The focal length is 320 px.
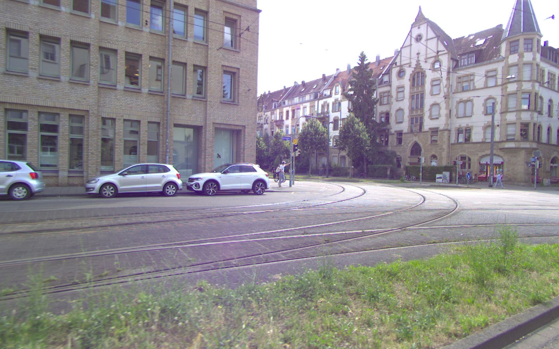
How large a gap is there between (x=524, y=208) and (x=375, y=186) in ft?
38.3

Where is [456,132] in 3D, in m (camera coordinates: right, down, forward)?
(26.41, -6.08, 48.60)

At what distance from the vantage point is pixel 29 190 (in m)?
11.3

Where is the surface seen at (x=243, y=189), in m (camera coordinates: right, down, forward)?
(-2.02, 0.79, 17.46)

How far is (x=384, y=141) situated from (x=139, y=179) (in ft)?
173

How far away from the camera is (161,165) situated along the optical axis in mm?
14977

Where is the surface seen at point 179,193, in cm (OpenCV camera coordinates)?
(-453, 84, 1434)

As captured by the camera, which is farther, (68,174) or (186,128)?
(186,128)

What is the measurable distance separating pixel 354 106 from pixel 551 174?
2877 cm

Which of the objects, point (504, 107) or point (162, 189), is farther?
point (504, 107)

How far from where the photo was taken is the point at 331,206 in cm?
1154

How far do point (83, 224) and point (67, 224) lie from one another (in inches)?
15.1

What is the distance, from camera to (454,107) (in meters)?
46.7

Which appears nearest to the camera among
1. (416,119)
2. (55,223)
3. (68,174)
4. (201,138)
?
(55,223)

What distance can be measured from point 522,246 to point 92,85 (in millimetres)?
18055

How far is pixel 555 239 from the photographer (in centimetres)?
643

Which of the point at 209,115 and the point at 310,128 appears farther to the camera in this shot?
the point at 310,128

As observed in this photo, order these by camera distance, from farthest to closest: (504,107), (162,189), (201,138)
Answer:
(504,107) > (201,138) > (162,189)

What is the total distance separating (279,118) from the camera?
78412mm

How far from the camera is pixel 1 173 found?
10800 mm

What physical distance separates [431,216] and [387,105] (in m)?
49.2

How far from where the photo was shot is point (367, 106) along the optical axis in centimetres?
5869

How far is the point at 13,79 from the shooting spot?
14261mm
